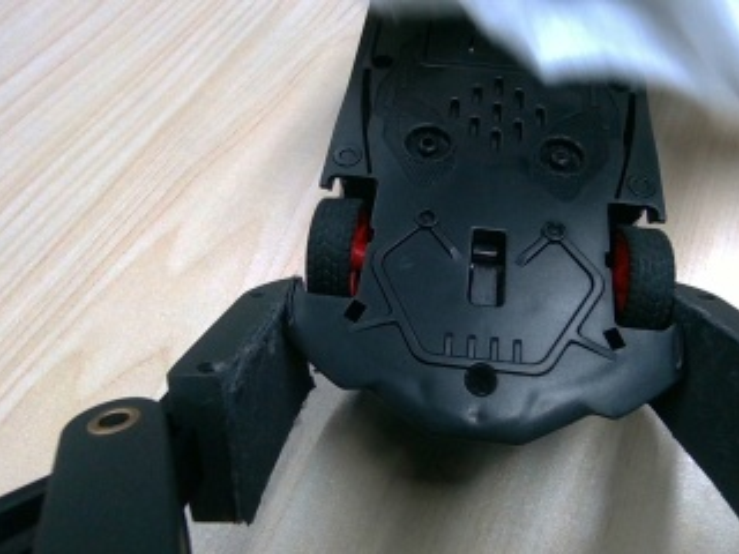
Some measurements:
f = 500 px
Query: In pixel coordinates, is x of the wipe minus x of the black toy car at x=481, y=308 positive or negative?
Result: Positive
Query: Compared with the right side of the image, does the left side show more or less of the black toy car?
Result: Less
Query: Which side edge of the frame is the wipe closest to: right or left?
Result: Right
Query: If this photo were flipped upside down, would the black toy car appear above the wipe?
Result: Yes
